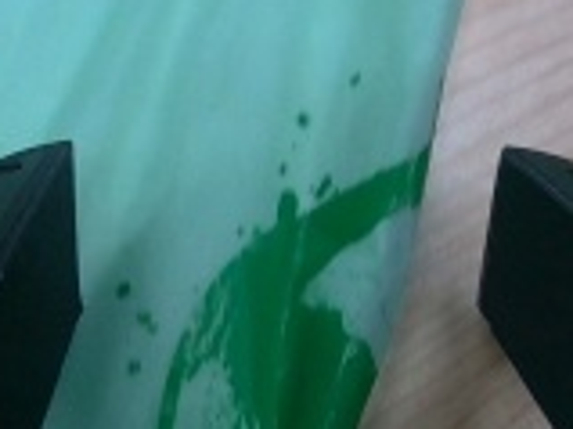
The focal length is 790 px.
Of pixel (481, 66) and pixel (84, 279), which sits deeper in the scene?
pixel (481, 66)
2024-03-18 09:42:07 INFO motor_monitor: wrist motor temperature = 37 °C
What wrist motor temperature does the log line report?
The log line reports a wrist motor temperature of 37 °C.
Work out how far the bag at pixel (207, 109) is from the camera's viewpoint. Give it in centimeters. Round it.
12
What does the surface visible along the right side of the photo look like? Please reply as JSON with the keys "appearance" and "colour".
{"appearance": "wood-like grain", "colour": "light brown"}
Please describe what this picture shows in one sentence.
A close-up view shows a pale green, plastic-like item with a darker green splash-like print, lying beside a surface with a wood-like grain, with a dark gripper finger at each side of the frame.
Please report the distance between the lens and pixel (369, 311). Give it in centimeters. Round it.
11
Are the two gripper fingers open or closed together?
Open, with a gap between them.
